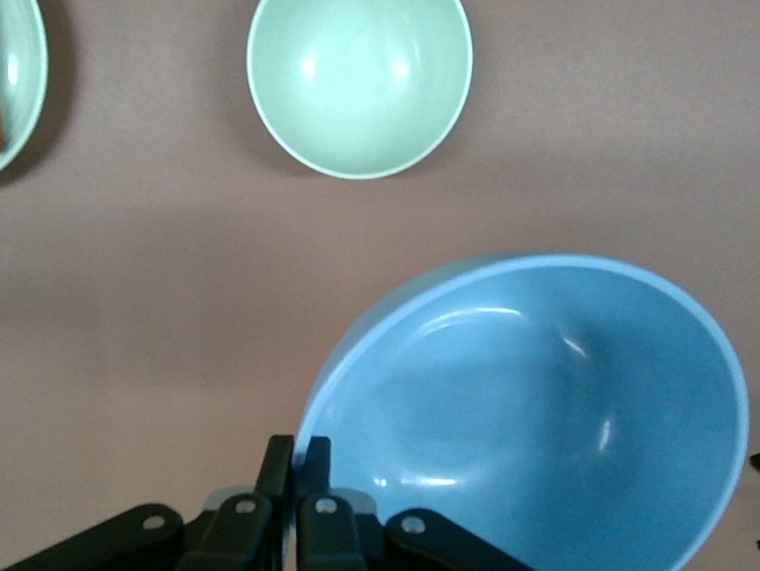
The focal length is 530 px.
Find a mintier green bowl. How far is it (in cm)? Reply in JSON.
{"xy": [357, 64], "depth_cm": 35.7}
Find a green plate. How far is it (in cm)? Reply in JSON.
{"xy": [23, 85], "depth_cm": 35.1}
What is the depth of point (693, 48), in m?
0.371
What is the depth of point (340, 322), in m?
0.418
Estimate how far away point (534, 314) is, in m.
0.177
